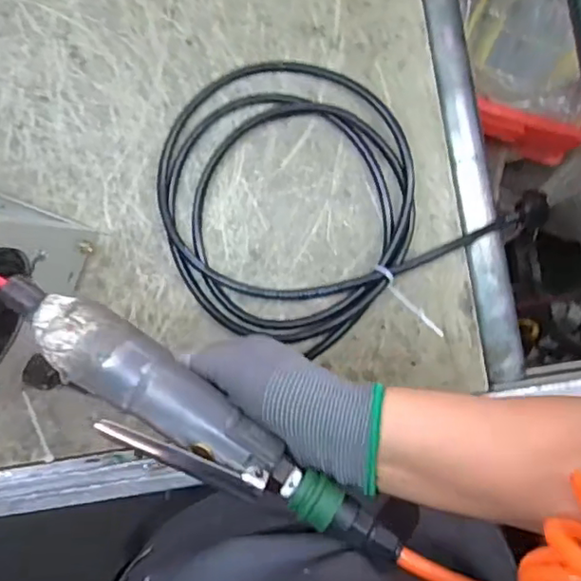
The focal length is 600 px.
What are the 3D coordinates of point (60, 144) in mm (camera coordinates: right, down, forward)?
(-212, -135, 549)

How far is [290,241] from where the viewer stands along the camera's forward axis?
535mm

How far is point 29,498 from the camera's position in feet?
1.863

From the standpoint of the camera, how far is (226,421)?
0.319m

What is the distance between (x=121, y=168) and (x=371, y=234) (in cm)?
23.5

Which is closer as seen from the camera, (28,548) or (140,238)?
(140,238)

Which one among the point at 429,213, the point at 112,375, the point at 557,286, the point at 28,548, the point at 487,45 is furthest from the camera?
the point at 28,548

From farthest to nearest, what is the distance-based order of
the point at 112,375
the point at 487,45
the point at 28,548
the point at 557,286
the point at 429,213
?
the point at 28,548, the point at 557,286, the point at 487,45, the point at 429,213, the point at 112,375

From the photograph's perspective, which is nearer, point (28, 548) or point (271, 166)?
point (271, 166)

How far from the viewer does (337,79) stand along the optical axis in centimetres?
51.6

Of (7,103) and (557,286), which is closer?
(7,103)

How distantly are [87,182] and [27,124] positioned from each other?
0.261ft

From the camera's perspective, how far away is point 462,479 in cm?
31.0

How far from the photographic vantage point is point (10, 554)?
4.177 ft

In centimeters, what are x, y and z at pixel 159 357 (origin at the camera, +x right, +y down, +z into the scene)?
(-7.2, 3.6, 33.4)

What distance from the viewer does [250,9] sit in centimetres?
53.0

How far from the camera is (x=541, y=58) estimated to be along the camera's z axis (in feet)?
2.214

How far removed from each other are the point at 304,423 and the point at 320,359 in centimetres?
22.7

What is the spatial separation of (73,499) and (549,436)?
0.435 metres

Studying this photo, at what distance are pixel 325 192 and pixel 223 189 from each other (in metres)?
0.092

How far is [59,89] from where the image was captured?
21.57 inches

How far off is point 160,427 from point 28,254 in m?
0.200

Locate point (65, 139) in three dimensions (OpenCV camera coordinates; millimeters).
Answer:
(-207, -140, 549)
